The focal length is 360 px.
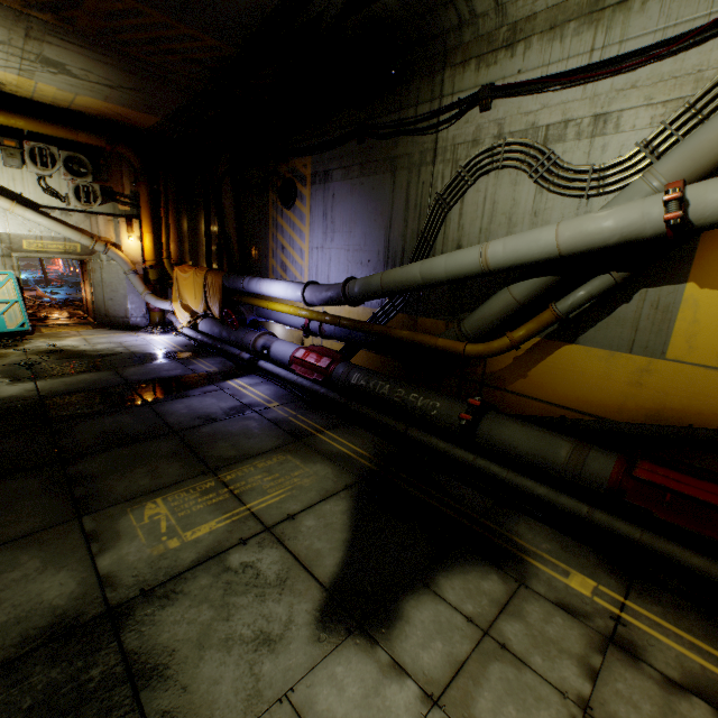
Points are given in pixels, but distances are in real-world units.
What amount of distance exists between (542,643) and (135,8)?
10.9 m

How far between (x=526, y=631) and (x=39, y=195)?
54.6 feet

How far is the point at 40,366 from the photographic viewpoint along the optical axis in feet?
29.3

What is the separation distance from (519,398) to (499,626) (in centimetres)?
396

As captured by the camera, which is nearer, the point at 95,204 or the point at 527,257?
the point at 527,257

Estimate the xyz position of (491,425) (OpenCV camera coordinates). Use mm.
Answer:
(2044, 1026, 5520)

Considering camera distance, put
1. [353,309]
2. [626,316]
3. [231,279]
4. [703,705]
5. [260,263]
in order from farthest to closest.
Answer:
[260,263]
[231,279]
[353,309]
[626,316]
[703,705]

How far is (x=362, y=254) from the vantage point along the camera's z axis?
8555 mm

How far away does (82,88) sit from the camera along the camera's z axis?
390 inches

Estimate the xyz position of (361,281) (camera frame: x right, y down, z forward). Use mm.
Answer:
(55, -1536, 7074)

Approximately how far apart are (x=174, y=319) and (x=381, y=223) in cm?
959

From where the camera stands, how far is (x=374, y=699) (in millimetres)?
2525

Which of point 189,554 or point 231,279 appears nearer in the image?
point 189,554

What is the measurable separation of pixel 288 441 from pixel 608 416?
16.4 feet

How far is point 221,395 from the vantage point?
782cm

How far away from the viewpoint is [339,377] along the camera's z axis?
25.7 ft

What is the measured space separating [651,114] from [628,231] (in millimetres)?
1983

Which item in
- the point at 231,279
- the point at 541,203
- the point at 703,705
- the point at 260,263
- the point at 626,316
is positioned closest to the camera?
the point at 703,705

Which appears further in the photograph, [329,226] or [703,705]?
[329,226]

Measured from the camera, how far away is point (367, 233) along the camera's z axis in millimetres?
8367

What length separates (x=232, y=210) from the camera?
12758 millimetres

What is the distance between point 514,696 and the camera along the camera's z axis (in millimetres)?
2602

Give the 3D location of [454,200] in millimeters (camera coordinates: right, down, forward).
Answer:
(1769, -2928, 6621)
